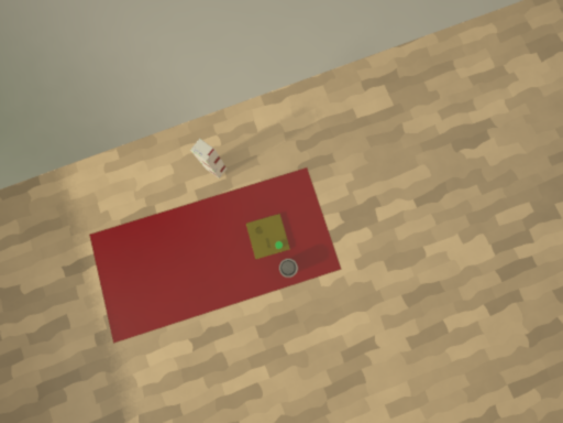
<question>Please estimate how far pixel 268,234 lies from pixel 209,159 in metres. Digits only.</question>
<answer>0.184</answer>
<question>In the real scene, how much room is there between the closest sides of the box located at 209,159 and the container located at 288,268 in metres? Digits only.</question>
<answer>0.210</answer>
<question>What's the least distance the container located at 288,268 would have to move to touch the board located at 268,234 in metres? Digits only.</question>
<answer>0.017</answer>
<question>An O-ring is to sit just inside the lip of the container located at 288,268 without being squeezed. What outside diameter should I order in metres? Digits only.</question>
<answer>0.029</answer>
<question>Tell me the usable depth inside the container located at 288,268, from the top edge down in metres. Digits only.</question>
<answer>0.036</answer>
